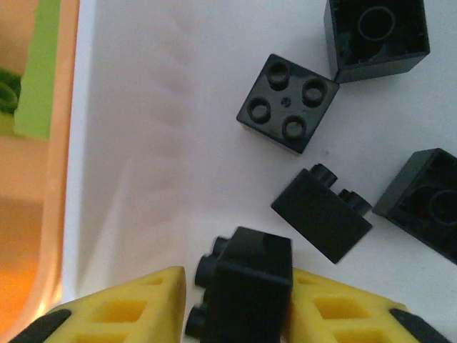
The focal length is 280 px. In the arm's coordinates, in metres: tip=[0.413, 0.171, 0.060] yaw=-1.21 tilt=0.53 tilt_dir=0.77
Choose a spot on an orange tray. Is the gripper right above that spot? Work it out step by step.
Orange tray: at (32, 163)
Where the gripper would land: (230, 280)
Gap right in the picture ≈ -0.128 m
Gap up in the picture ≈ 0.044 m
Picture right, in the arm's axes = (cos(yaw), sin(yaw)) = (cos(-1.21), sin(-1.21)) = (0.353, -0.936)
Picture up, in the arm's axes = (-sin(yaw), cos(yaw)) = (0.936, 0.353)
Move = gap right × picture right + gap up × picture up = -0.128 × (0.353, -0.936) + 0.044 × (0.936, 0.353) = (-0.004, 0.135) m
Target = tip + move = (0.413, 0.171) + (-0.004, 0.135) = (0.409, 0.306) m
Length of the move = √((-0.004)² + 0.135²) = 0.135 m
Lined up (within 0.02 m)? 0.135 ≥ 0.02, so no
